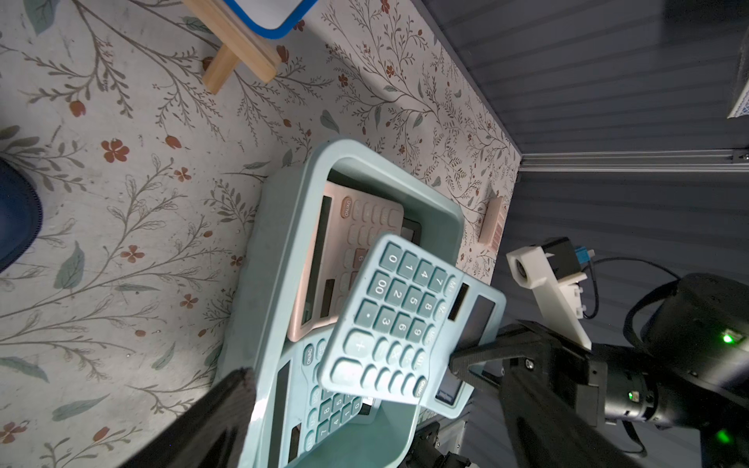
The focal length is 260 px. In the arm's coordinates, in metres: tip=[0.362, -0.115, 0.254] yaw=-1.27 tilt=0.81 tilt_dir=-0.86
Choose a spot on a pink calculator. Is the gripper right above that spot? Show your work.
Pink calculator: at (348, 243)
Going straight down, the gripper lands at: (209, 257)
Gap right in the picture ≈ 0.087 m
Gap up in the picture ≈ 0.017 m
Picture right, in the arm's axes = (cos(yaw), sin(yaw)) = (cos(-1.27), sin(-1.27)) = (0.296, -0.955)
Picture up, in the arm's axes = (-sin(yaw), cos(yaw)) = (0.955, 0.296)
Move = gap right × picture right + gap up × picture up = 0.087 × (0.296, -0.955) + 0.017 × (0.955, 0.296) = (0.042, -0.078) m
Goal = tip + move = (0.362, -0.115) + (0.042, -0.078) = (0.404, -0.193) m
Length of the move = √(0.042² + (-0.078)²) = 0.089 m
Lined up (within 0.02 m)? 0.089 ≥ 0.02, so no
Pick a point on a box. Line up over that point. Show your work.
Box: at (279, 259)
Going straight down, the gripper lands at: (209, 257)
Gap right in the picture ≈ 0.012 m
Gap up in the picture ≈ 0.021 m
Picture right, in the arm's axes = (cos(yaw), sin(yaw)) = (cos(-1.27), sin(-1.27)) = (0.296, -0.955)
Picture up, in the arm's axes = (-sin(yaw), cos(yaw)) = (0.955, 0.296)
Move = gap right × picture right + gap up × picture up = 0.012 × (0.296, -0.955) + 0.021 × (0.955, 0.296) = (0.024, -0.005) m
Goal = tip + move = (0.362, -0.115) + (0.024, -0.005) = (0.386, -0.120) m
Length of the move = √(0.024² + (-0.005)²) = 0.025 m
Lined up before moving (within 0.02 m)? 0.025 ≥ 0.02, so no
